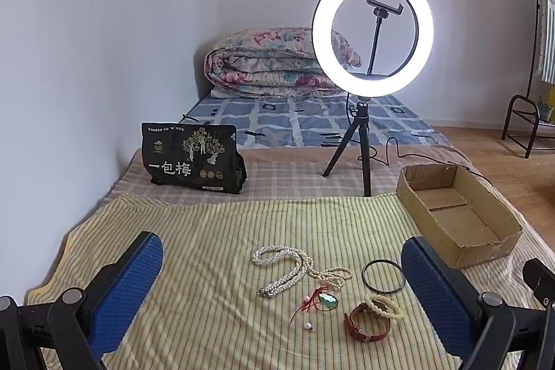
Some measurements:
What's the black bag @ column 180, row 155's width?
5.4in or so.

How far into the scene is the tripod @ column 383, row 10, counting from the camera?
Estimated at 17.9in.

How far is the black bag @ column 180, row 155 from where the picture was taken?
The black bag @ column 180, row 155 sits about 23.7in away.

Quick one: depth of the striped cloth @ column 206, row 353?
The striped cloth @ column 206, row 353 sits about 11.2in away.

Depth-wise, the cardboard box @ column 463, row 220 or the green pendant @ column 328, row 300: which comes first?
It's the green pendant.

